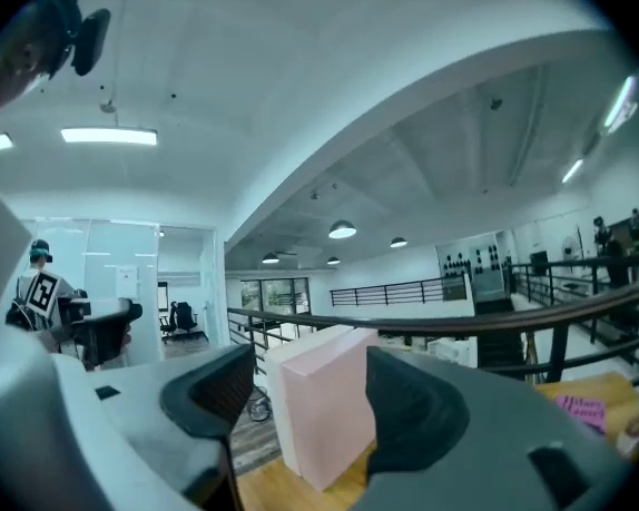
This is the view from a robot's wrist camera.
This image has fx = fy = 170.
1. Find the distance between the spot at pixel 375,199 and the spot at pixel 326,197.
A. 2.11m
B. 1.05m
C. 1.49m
C. 1.49m
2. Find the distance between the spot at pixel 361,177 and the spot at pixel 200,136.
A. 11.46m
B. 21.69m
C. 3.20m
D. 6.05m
C. 3.20m
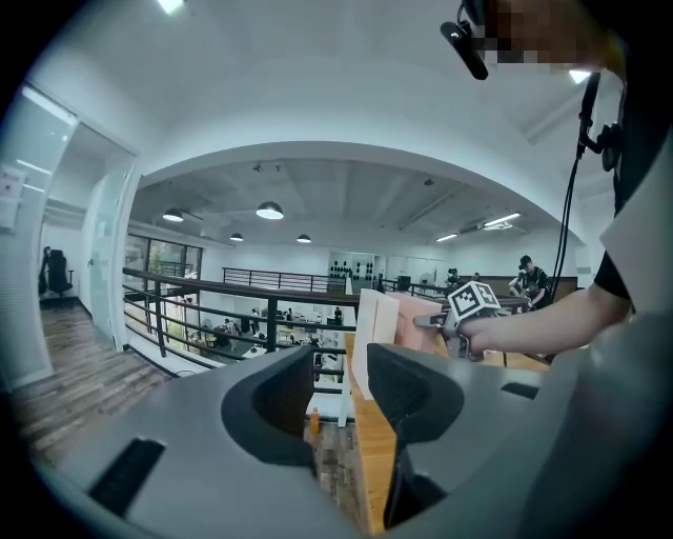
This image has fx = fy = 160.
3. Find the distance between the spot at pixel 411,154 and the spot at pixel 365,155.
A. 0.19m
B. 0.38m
B. 0.38m
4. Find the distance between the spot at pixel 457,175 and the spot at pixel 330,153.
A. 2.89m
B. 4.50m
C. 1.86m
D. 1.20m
D. 1.20m
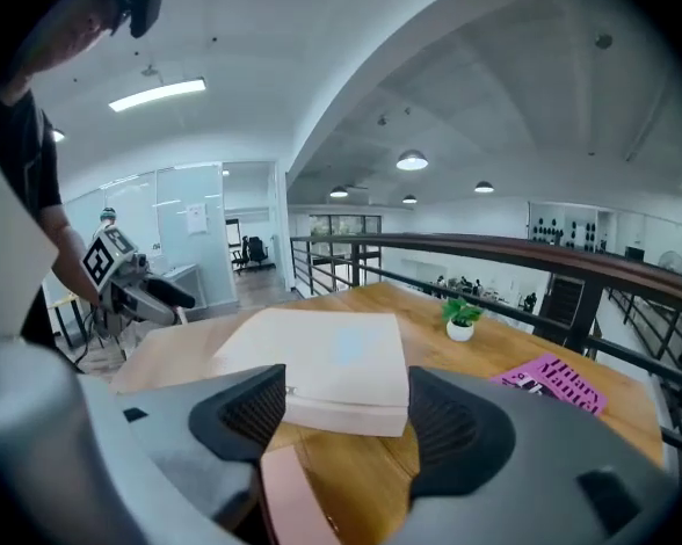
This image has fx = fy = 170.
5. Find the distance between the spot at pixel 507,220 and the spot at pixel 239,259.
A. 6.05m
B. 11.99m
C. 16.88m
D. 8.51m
D. 8.51m
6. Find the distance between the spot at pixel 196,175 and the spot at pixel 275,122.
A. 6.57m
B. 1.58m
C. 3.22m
B. 1.58m
